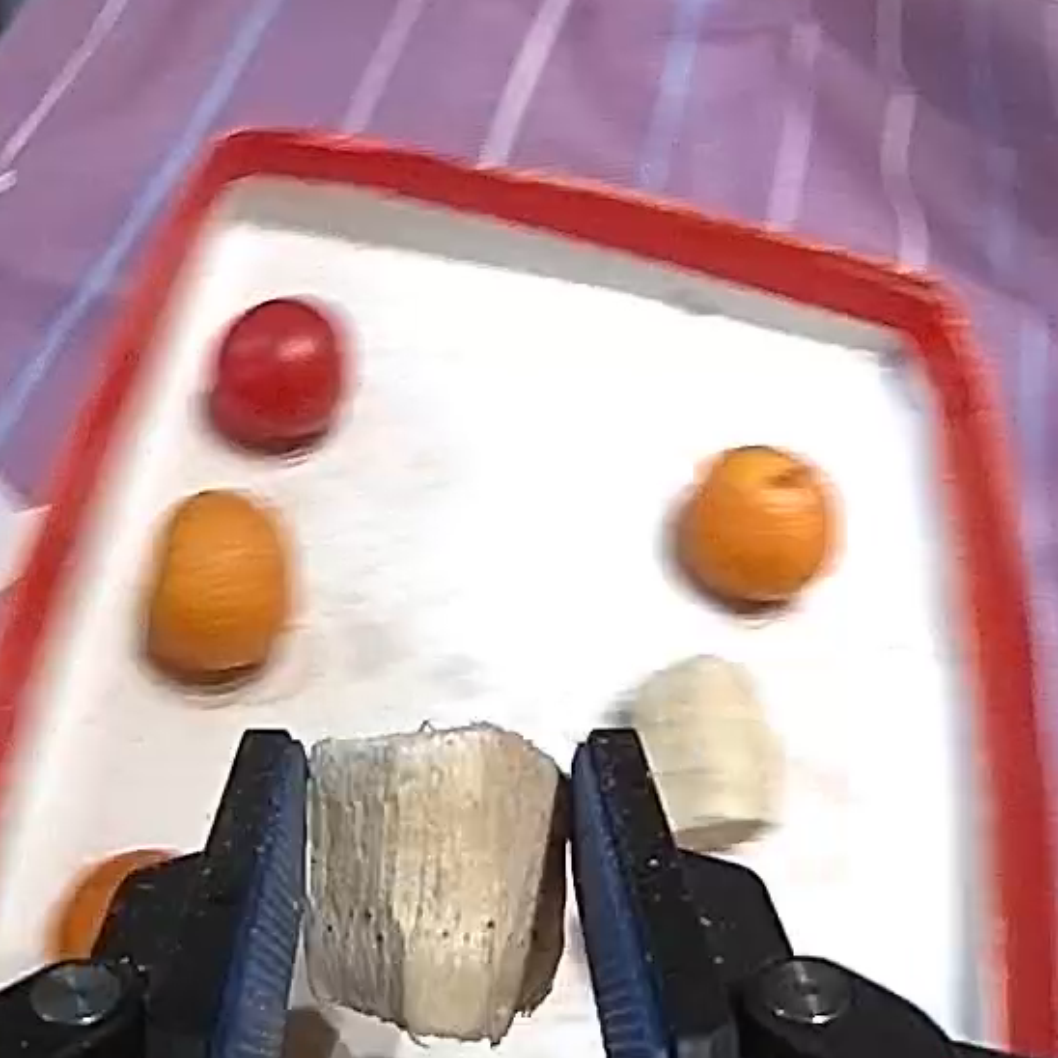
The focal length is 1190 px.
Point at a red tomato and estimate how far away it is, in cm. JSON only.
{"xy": [278, 371], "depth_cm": 25.5}
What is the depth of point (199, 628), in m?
0.217
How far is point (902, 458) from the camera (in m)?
0.297
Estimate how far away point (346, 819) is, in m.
0.114
